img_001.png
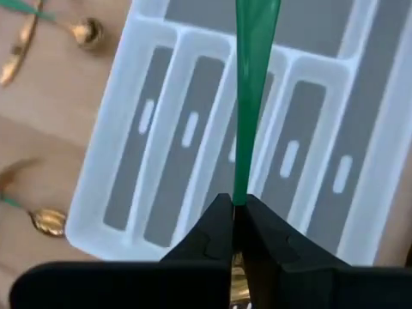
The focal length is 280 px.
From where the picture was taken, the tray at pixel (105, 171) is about 32.7 centimetres away.
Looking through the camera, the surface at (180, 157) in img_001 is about 32.7 centimetres away.
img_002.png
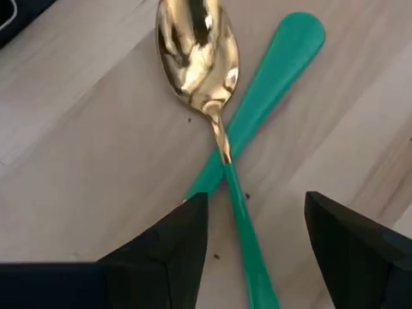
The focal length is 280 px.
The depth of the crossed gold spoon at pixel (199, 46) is 11.4 centimetres.
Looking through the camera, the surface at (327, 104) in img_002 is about 11.7 centimetres away.
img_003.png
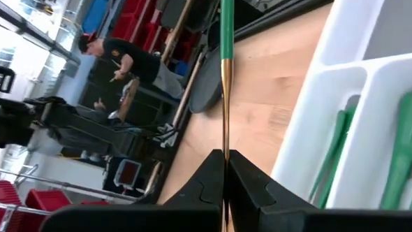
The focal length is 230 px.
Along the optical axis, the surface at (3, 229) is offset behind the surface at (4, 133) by 92.2 centimetres.
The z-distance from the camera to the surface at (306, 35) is 34.6 centimetres.
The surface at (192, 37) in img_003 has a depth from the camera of 338.6 centimetres.
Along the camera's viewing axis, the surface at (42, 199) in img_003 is 146.2 centimetres out.
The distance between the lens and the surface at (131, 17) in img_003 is 339.0 centimetres.
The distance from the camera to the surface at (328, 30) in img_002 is 12.3 centimetres.
